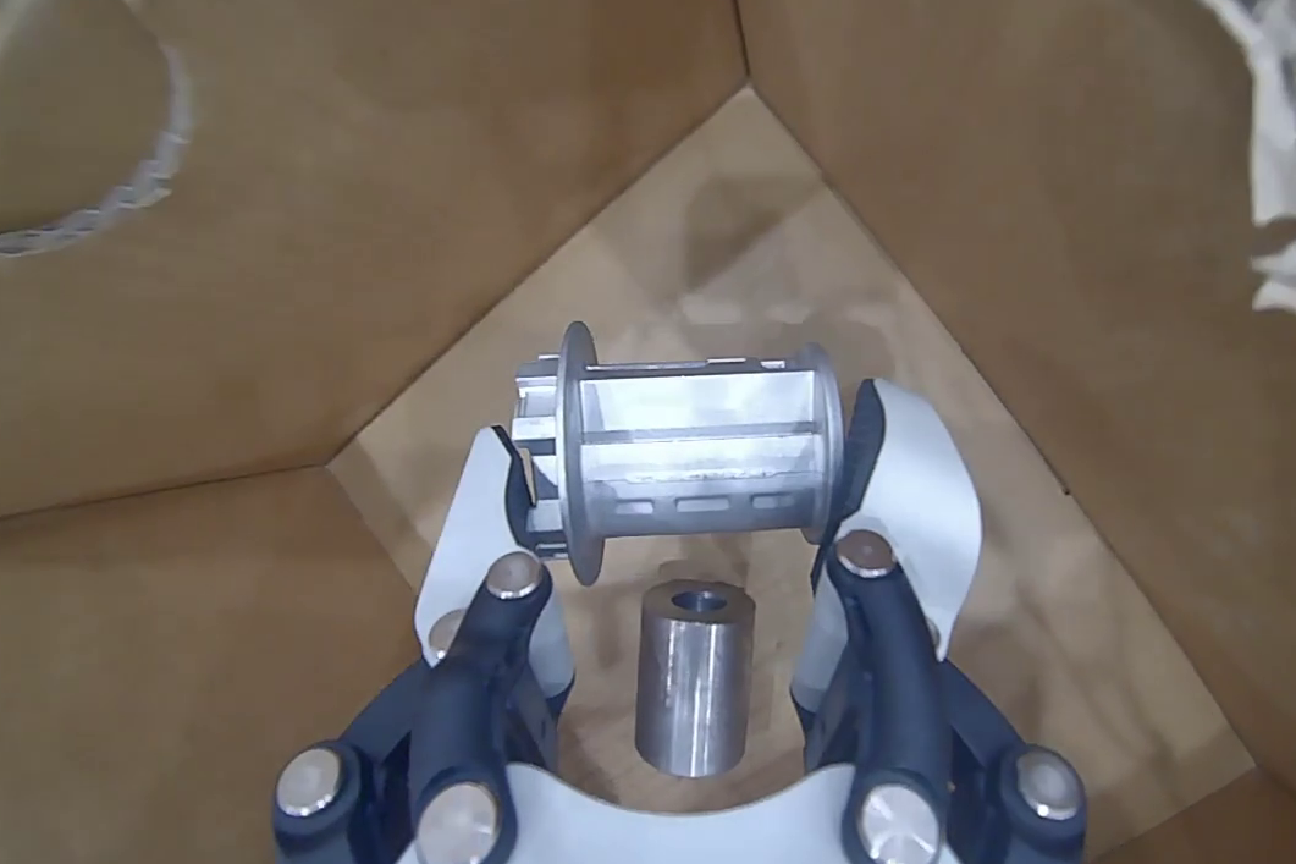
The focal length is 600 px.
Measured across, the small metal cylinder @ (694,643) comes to thirty-four millimetres.
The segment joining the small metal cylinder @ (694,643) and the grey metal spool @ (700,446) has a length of ninety-three millimetres.
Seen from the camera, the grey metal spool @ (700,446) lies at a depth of one hundred five millimetres.
